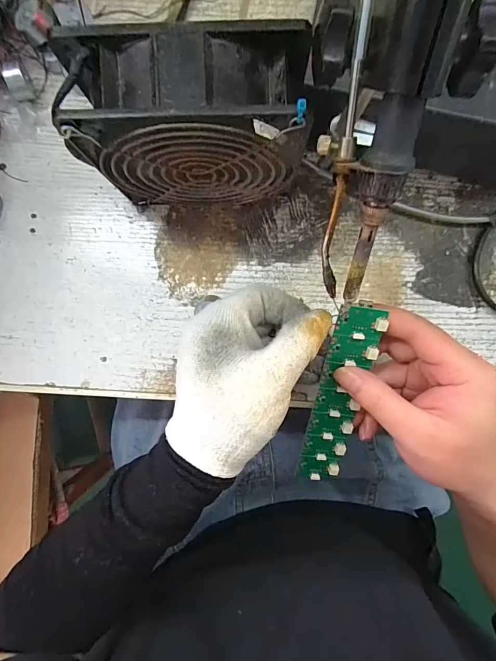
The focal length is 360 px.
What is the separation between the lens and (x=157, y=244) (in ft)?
0.942

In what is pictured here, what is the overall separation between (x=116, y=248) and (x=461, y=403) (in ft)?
0.871

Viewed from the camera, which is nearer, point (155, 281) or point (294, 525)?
point (155, 281)

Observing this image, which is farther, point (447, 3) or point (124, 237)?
point (124, 237)

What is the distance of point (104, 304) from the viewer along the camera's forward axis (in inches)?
11.34

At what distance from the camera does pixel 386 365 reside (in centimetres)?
25.4

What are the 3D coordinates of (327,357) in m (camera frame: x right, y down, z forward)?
(0.052, 0.018, 0.233)

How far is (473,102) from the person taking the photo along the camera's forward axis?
216mm

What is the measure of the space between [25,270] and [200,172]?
168mm

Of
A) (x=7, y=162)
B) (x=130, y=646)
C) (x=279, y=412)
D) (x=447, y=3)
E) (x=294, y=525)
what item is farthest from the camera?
(x=294, y=525)

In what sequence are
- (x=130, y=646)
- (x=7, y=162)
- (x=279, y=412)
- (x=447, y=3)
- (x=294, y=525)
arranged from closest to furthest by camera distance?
(x=447, y=3) → (x=279, y=412) → (x=130, y=646) → (x=7, y=162) → (x=294, y=525)

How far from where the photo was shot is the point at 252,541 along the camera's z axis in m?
0.350

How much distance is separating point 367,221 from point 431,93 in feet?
0.173

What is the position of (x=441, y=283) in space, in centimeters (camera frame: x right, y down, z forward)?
(15.4, -3.7, 28.7)

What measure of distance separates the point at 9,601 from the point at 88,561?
73mm

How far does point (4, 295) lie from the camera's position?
28.8cm

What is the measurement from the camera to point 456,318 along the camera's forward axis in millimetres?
286

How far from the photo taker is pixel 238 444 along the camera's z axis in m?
0.197

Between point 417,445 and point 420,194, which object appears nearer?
point 417,445

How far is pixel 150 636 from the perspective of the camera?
0.864ft

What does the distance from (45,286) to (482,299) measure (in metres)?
0.346

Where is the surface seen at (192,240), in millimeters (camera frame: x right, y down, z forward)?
(-44, -70, 287)

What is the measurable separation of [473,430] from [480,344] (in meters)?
0.114
